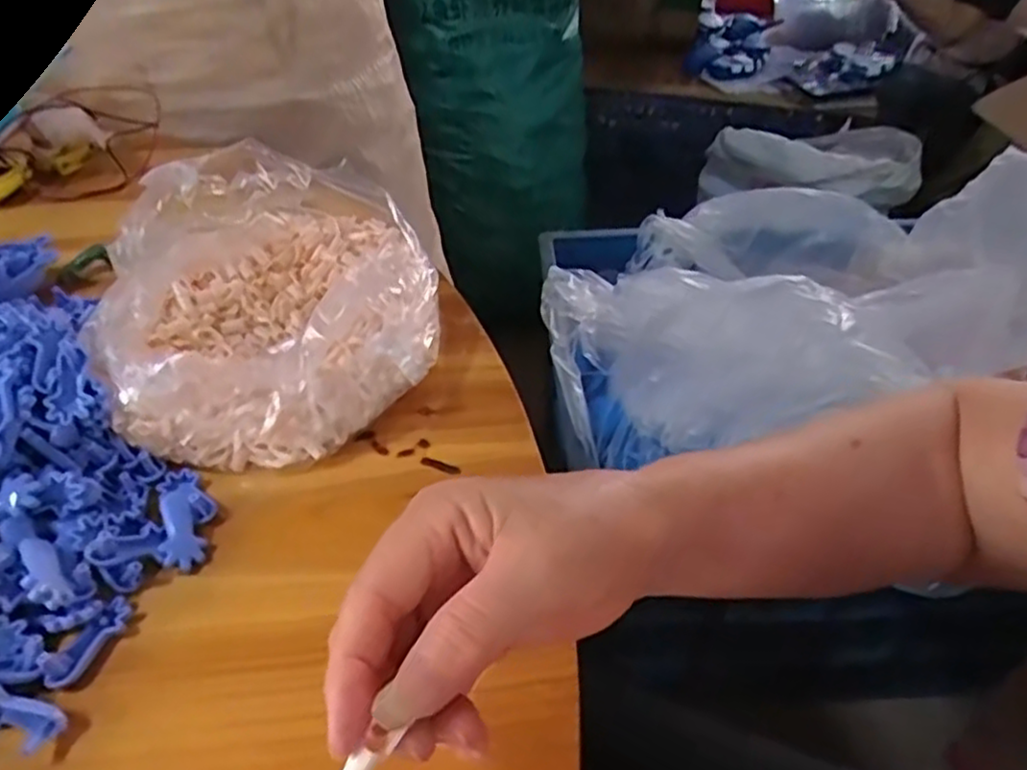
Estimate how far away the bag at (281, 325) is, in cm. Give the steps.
Edges: (80, 334), (439, 332)
Real size: about 20.5 cm
Apparent size = sqrt((439 - 80)^2 + (334 - 332)^2) = 359 px
Focal length: about 720 px
Depth = focal length * real size / apparent size = 720 * 20.5 / 359 = 41.1 cm
